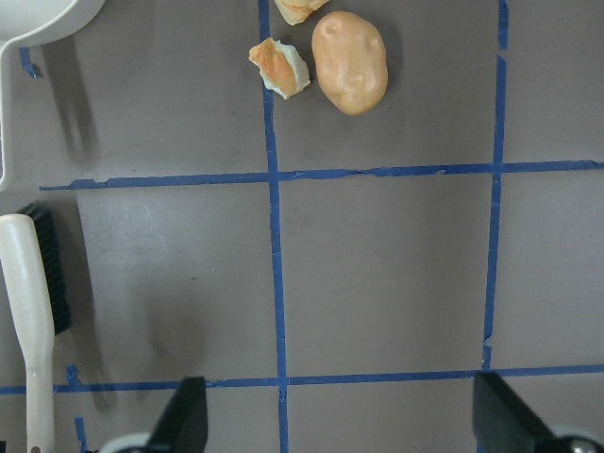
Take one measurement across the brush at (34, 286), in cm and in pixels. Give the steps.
Real span ≈ 21.7 cm
Opposite edges: (23, 207), (53, 414)
Span in the image = √((53 − 23)² + (414 − 207)²) = 209 px
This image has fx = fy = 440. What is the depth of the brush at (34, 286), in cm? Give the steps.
Distance = focal length × real span ÷ span in the image = 440 × 21.7 ÷ 209 = 45.7 cm
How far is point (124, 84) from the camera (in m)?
0.445
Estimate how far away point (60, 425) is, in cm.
52.4
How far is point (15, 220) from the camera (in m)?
0.419
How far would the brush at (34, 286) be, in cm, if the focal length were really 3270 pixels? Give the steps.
Distance = focal length × real span ÷ span in the image = 3270 × 21.7 ÷ 209 = 339.5 cm
